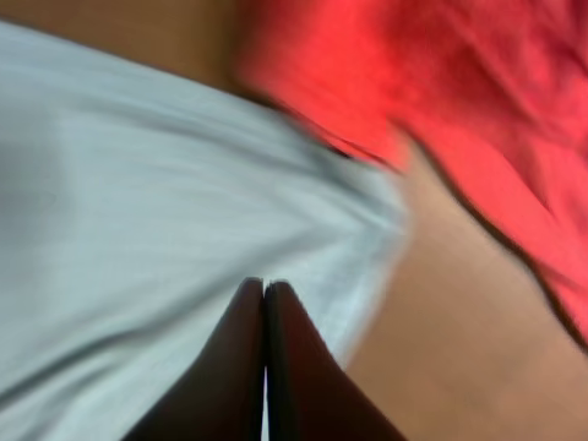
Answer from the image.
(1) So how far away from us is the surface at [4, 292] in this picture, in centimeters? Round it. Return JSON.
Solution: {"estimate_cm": 24}
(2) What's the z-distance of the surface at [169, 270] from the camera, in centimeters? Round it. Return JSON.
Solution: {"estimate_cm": 24}
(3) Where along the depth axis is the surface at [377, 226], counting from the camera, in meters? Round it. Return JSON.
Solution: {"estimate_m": 0.24}
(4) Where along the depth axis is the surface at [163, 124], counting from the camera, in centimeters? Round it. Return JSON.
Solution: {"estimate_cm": 22}
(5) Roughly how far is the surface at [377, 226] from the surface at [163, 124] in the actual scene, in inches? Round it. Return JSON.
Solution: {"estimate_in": 5}
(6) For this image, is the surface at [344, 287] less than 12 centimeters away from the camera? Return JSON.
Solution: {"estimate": false}
